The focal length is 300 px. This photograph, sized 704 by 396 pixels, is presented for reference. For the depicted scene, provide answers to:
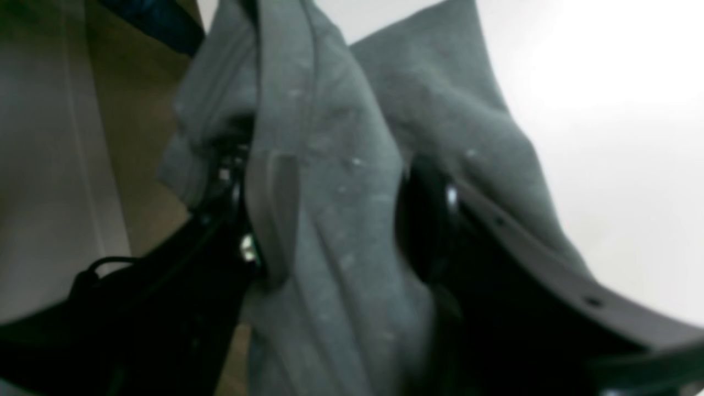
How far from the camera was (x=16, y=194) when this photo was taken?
0.912 meters

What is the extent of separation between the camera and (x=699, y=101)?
0.380 ft

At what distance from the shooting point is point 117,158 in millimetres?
1197

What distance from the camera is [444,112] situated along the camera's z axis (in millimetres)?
114

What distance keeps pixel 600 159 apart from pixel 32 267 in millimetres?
1393

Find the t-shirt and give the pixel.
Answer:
[324,220]

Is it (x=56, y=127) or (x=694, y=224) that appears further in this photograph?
(x=56, y=127)

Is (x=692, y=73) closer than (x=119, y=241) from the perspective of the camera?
Yes

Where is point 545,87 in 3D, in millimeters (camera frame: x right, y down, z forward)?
(83, -48, 129)

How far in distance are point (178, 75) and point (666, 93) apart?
4.300 ft

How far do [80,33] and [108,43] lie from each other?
0.113 metres

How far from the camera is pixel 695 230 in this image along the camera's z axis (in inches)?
4.72

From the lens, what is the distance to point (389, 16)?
0.137 meters

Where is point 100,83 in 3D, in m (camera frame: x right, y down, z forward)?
(-1.012, -0.461, 1.193)

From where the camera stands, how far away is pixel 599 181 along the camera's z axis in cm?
12.7

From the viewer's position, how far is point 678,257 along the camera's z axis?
4.80 inches
